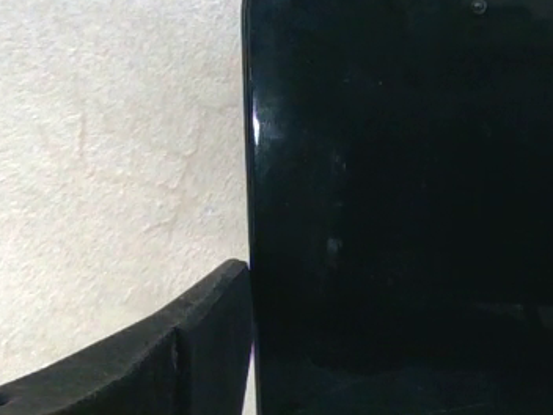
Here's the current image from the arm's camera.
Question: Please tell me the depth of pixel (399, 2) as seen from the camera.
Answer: 0.122 meters.

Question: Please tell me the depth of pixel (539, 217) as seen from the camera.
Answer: 0.131 meters.

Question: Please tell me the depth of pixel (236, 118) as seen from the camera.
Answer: 0.167 meters.

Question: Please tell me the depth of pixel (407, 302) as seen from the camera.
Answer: 0.145 meters.

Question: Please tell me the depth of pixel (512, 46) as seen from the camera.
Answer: 0.120 meters.

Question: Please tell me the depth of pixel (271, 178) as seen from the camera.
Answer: 0.141 meters.

